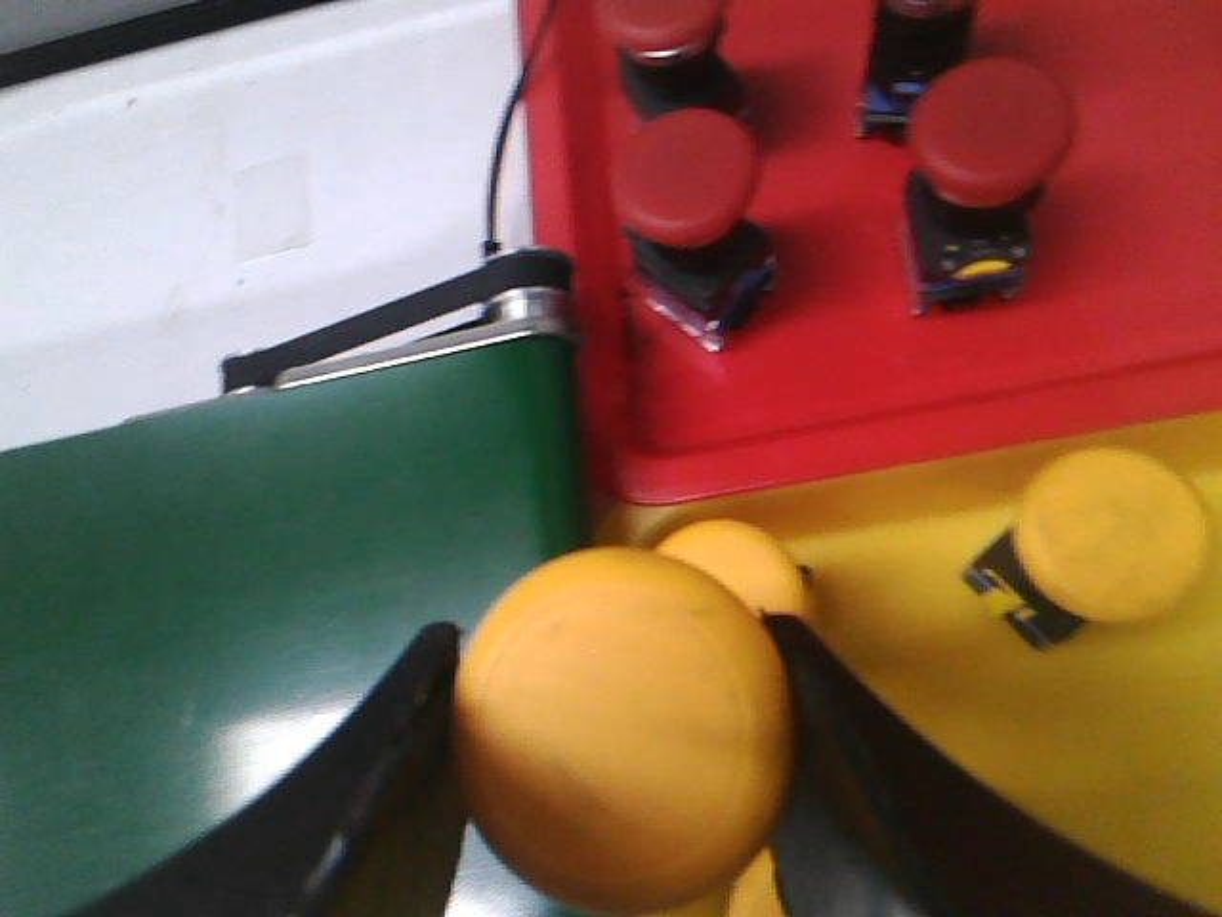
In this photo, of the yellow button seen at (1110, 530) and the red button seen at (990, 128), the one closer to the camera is the yellow button.
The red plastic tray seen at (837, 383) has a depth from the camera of 29.3 centimeters.
